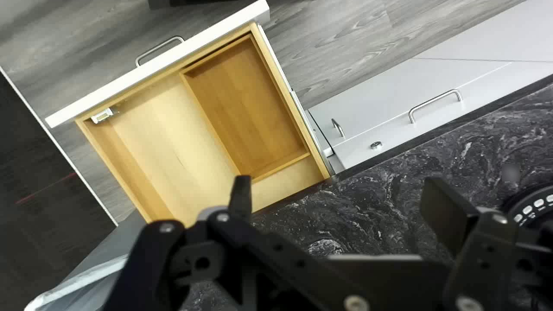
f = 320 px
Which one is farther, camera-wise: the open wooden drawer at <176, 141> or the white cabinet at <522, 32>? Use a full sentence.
Between the open wooden drawer at <176, 141> and the white cabinet at <522, 32>, the more distant from the lens is the white cabinet.
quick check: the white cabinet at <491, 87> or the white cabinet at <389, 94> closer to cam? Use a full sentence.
Between the white cabinet at <491, 87> and the white cabinet at <389, 94>, the lens is nearest to the white cabinet at <491, 87>.
